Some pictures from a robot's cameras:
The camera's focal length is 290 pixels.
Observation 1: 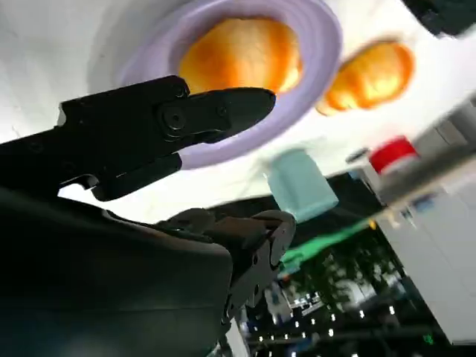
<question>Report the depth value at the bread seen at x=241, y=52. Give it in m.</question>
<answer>0.19</answer>
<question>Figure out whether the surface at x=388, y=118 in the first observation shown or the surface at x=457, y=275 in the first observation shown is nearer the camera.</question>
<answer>surface at x=388, y=118 in the first observation shown</answer>
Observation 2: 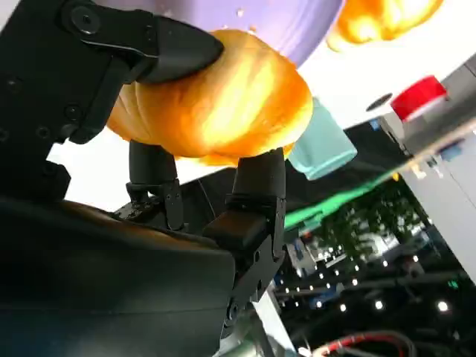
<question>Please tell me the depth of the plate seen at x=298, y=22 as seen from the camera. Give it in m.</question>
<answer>0.23</answer>
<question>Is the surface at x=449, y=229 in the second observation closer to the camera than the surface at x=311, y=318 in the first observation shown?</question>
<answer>Yes.</answer>
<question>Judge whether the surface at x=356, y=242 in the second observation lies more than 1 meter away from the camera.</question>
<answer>Yes.</answer>
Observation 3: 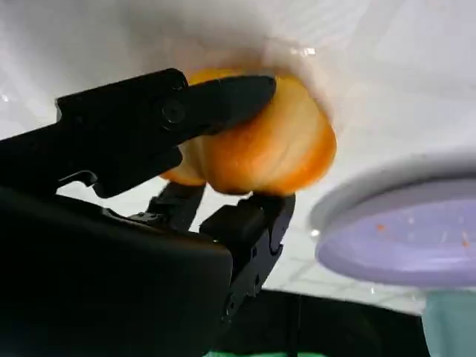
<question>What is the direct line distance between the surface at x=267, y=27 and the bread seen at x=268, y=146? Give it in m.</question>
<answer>0.05</answer>
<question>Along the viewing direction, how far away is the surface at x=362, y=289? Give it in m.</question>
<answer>0.46</answer>
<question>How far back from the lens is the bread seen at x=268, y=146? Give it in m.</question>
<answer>0.11</answer>
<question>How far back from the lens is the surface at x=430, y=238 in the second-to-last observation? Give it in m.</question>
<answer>3.71</answer>
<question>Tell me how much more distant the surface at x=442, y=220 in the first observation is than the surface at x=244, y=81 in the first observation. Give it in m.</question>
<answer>1.78</answer>
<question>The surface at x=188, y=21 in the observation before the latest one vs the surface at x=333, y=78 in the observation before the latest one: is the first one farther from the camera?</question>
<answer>No.</answer>
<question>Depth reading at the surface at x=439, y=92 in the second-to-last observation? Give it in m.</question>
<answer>0.56</answer>
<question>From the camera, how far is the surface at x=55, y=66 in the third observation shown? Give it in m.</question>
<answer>0.15</answer>
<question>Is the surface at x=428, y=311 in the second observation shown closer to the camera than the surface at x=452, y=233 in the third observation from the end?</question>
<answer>No.</answer>
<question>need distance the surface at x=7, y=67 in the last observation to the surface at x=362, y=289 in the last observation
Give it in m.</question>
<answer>0.50</answer>
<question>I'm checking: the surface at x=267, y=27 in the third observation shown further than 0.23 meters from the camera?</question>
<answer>No.</answer>
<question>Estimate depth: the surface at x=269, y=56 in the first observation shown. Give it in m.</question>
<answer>0.19</answer>
